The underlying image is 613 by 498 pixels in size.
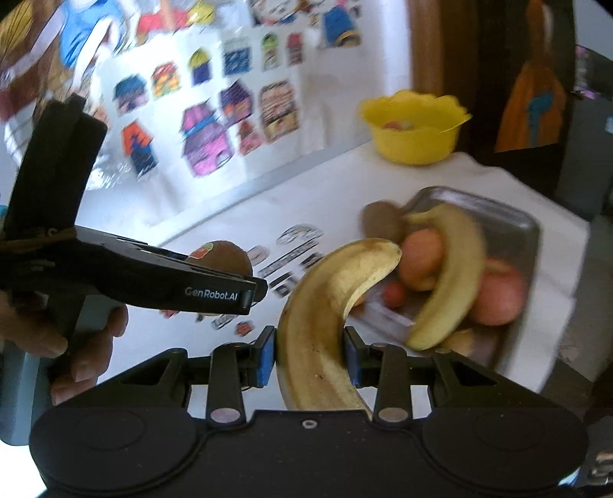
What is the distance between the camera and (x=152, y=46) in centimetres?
24.5

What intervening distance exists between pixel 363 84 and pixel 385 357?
606 millimetres

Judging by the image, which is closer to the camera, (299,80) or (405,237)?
(405,237)

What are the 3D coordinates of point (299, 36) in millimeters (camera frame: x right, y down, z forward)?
(-19, -384, 370)

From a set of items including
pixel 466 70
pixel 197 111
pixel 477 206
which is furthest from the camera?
pixel 466 70

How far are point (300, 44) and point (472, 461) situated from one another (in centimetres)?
53.6

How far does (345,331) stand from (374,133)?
0.45 metres

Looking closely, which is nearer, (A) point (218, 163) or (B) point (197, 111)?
(B) point (197, 111)

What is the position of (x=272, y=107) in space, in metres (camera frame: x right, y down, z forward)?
(-0.063, -0.258, 0.419)

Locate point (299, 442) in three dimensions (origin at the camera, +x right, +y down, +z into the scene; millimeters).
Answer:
(-2, 35, 48)

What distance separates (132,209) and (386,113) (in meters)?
0.52

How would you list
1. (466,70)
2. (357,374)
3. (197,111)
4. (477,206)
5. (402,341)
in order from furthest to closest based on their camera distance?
(466,70)
(477,206)
(197,111)
(402,341)
(357,374)

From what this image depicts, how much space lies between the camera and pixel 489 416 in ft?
0.16

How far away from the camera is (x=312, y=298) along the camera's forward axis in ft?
0.44

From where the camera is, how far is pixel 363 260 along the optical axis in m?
0.15

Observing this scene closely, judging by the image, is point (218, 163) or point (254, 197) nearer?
point (218, 163)

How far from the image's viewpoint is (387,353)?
8.9cm

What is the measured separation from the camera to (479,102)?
600mm

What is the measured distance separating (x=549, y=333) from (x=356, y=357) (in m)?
0.27

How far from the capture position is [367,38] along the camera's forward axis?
1.493 feet

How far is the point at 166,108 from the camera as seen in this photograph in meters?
0.31

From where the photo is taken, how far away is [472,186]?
1.411 feet

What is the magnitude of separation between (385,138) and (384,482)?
0.51 meters
